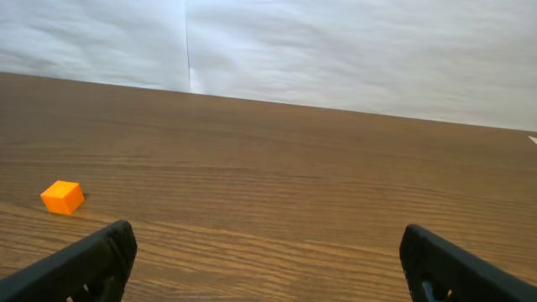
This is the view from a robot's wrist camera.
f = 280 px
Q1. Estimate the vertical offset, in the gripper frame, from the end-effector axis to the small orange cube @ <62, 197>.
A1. It's 11.2cm down in the gripper's frame.

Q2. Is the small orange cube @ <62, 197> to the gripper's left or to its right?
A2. That's left.

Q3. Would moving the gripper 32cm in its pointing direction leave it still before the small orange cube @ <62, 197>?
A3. no

